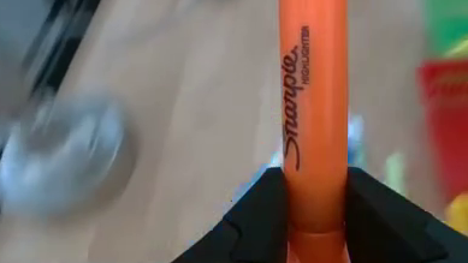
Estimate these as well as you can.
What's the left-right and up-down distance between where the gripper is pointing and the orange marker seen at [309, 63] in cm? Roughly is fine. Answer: 0 cm left, 3 cm up
